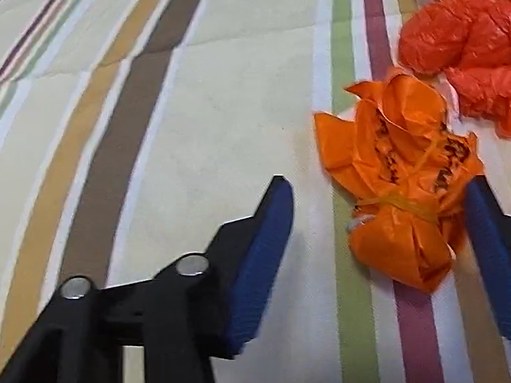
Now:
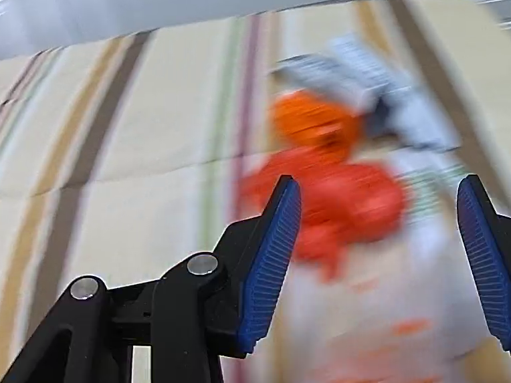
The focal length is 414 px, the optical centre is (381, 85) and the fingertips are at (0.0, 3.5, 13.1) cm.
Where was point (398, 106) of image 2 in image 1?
out of view
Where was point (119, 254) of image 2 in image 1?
[222, 115]
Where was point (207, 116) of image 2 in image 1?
out of view
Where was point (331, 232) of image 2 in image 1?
out of view
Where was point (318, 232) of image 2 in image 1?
[498, 75]
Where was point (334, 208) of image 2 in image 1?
out of view
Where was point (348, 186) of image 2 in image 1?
out of view
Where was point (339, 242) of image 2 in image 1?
out of view
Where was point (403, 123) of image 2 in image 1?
out of view
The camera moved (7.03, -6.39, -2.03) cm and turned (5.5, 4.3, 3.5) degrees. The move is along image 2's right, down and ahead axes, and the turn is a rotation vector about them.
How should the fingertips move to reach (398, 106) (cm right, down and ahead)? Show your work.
Match in image 1: out of view, so can't triangulate
Depth ~ 26.0 cm
Right of the camera = (x - centre x) * depth / focal length = (398 - 381) * 26.0 / 414 = 1.1 cm
Down from the camera = (y - centre y) * depth / focal length = (106 - 85) * 26.0 / 414 = 1.3 cm
From the fingertips = (right, down, depth) - fingertips = (1.1, 1.3, 26.0) - (0.0, 3.5, 13.1) = (1.1, -2.2, 12.9) cm
Would closing now pinch that exact spot? no
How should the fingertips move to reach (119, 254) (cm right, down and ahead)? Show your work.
Match in image 1: (222, 115)
Lens distortion: too large to triangulate
Depth ~ 19.8 cm
Right of the camera ~ -15.9 cm
Down from the camera ~ 10.3 cm
From the fingertips = (right, down, depth) - fingertips = (-15.9, 10.3, 19.8) - (0.0, 3.5, 13.1) = (-15.9, 6.8, 6.7) cm
Would closing now pinch that exact spot? no
